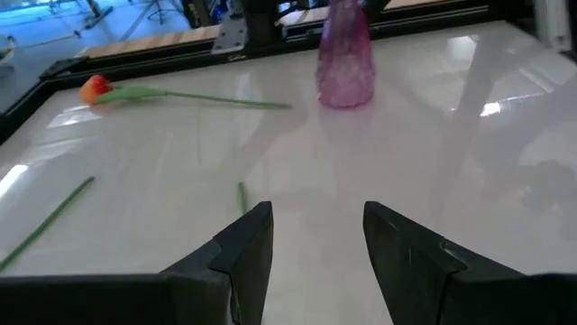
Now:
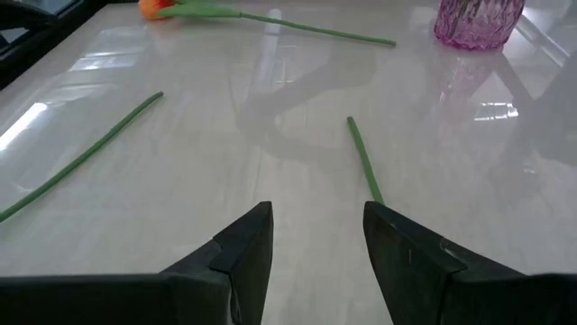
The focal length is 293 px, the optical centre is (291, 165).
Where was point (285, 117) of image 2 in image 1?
[192, 188]
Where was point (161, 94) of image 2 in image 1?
[93, 178]
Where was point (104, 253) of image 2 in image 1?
out of view
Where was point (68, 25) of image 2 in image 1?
[17, 119]
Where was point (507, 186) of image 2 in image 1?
[353, 228]
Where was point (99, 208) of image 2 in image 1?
hidden
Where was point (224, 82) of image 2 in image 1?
[147, 160]
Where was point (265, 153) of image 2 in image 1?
[172, 224]
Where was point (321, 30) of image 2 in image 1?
[233, 100]
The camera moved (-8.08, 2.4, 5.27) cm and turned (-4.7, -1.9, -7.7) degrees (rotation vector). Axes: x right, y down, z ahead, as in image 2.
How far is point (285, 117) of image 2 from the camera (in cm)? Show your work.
Match in image 1: (192, 188)
Lens distortion: small
Without the rotation = (192, 188) rotated by (4.7, 1.9, 7.7) degrees = (202, 151)
Shift in x = 202 - 285 = -83 px
Pixels from centre = 202 - 291 = -89 px
Depth = (focal length * move right - pixels from centre * move ahead) / shift = (293 * (-8.08) - (-89) * 5.27) / (-83) = (-2367.44 - (-469.03)) / (-83) = -1898.41 / (-83) = 22.9 cm
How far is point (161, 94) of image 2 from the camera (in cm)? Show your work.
Match in image 1: (93, 178)
Lens distortion: small
Without the rotation = (93, 178) rotated by (4.7, 1.9, 7.7) degrees = (108, 128)
Shift in x = 108 - 161 = -53 px
Pixels from centre = 108 - 291 = -183 px
Depth = (focal length * move right - pixels from centre * move ahead) / shift = (293 * (-8.08) - (-183) * 5.27) / (-53) = (-2367.44 - (-964.41)) / (-53) = -1403.03 / (-53) = 26.5 cm
